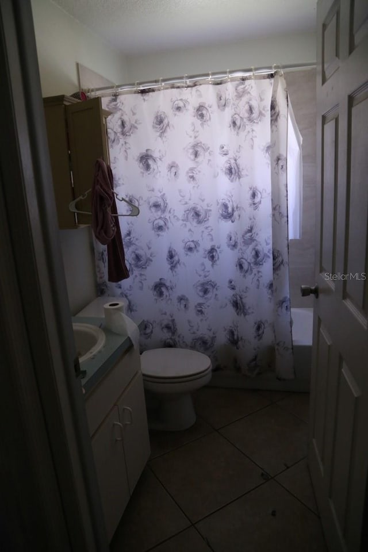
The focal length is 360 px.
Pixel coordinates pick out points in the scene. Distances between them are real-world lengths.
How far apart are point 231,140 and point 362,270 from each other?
4.62ft

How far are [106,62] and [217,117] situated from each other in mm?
950

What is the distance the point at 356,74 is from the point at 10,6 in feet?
2.75

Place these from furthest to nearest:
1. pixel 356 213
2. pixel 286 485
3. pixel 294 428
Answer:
pixel 294 428, pixel 286 485, pixel 356 213

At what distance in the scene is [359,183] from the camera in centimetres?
96

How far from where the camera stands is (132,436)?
162cm

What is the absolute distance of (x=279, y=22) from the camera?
7.45 feet

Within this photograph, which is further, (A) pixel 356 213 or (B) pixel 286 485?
(B) pixel 286 485

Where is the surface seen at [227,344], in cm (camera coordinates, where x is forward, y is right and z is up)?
(246, 30, -47)

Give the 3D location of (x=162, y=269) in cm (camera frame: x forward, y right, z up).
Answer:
(237, -14, 4)

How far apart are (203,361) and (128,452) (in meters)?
0.71

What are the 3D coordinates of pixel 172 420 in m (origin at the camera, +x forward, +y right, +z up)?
(2.12, -0.07, -0.85)

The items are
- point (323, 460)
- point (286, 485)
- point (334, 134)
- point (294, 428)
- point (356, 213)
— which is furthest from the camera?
point (294, 428)

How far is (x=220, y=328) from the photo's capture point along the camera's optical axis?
2.43 meters

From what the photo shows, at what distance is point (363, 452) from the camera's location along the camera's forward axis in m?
0.96

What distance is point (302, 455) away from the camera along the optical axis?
1.88 meters

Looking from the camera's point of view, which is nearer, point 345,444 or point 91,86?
point 345,444

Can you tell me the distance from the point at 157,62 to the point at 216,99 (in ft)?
3.05

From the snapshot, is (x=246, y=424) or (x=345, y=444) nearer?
(x=345, y=444)

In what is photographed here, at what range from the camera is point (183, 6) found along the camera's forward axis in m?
1.95

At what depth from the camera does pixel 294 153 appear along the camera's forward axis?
218cm

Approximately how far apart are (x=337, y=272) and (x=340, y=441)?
558 mm

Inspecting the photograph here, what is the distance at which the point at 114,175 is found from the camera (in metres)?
2.26
